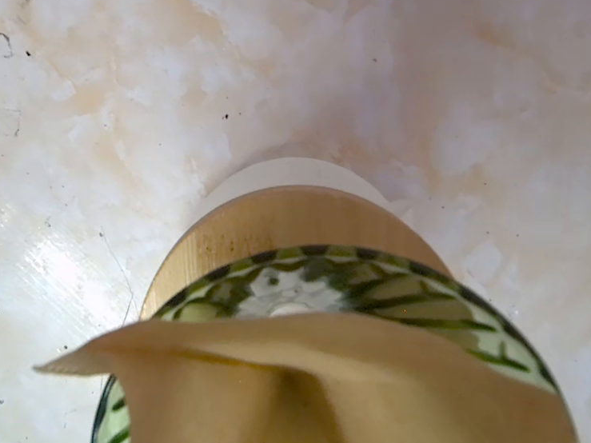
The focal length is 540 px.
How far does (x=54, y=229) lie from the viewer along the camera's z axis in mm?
249

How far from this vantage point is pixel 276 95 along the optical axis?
0.806ft

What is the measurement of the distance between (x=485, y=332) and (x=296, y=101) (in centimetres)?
15.8

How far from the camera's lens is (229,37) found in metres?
0.239

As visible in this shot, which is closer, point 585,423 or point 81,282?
point 81,282

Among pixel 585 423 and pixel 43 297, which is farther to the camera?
pixel 585 423

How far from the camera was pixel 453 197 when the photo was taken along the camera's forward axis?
26.0 centimetres

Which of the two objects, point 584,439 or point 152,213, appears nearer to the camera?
point 152,213

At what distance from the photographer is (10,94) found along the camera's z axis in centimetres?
23.5

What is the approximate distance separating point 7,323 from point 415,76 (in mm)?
227

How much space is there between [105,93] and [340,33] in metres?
0.110

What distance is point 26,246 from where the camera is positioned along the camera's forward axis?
0.821 feet

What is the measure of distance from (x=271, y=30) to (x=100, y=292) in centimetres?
14.4

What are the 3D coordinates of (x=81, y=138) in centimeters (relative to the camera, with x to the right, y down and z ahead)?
(-10.4, -3.8, 24.2)

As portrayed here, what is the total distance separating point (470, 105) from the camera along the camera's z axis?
0.253 meters

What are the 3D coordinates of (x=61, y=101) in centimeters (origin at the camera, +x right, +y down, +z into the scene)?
(-11.3, -5.4, 23.8)

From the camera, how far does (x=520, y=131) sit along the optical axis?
0.842 ft

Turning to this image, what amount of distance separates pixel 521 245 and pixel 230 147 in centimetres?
13.5

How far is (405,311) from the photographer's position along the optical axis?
0.111 meters

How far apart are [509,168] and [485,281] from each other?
0.160ft

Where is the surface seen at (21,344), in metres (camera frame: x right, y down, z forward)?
(-0.142, 0.060, 0.260)
